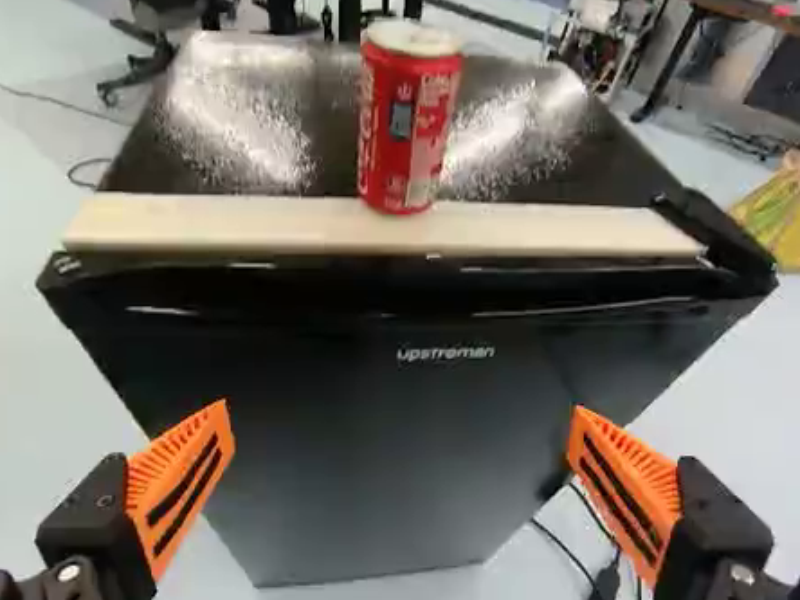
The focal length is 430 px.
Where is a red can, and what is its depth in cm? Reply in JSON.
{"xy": [411, 60], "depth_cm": 23.0}
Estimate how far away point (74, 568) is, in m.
0.10
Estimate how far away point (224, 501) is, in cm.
48.0
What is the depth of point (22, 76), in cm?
205.2
